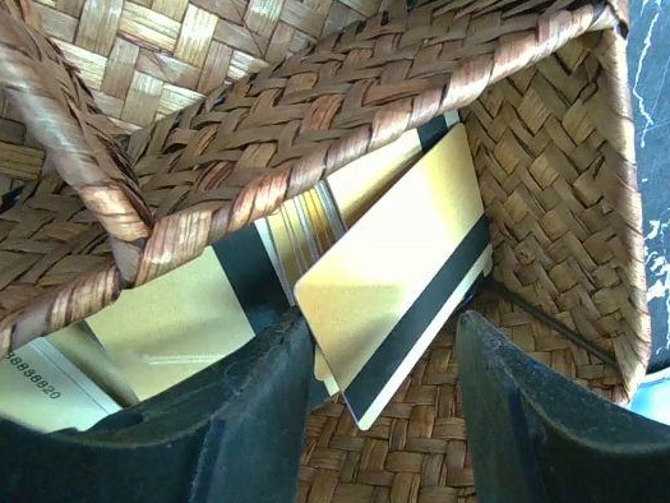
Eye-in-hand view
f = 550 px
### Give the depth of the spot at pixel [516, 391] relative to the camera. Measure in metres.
~0.086 meters

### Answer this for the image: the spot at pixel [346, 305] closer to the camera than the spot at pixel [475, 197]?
Yes

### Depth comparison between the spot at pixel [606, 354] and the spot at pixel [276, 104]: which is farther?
The spot at pixel [606, 354]

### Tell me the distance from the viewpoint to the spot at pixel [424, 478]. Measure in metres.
~0.154 meters

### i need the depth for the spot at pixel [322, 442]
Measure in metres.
~0.180 meters

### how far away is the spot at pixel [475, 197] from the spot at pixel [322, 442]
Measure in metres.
~0.094 meters

